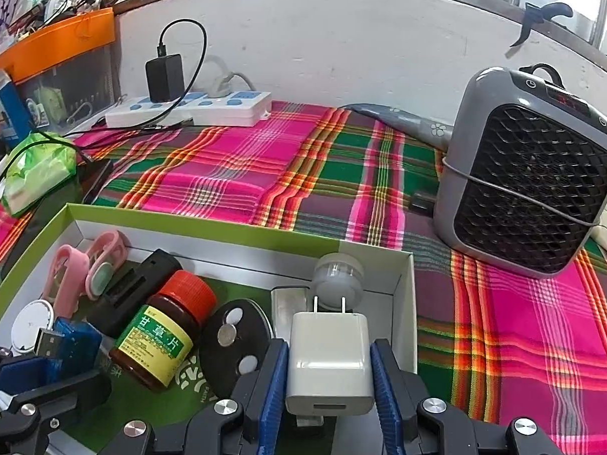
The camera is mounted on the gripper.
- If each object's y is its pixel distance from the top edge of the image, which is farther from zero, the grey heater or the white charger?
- The white charger
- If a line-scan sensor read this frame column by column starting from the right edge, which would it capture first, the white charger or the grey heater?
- The grey heater
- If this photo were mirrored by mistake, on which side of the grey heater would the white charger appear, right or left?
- Right
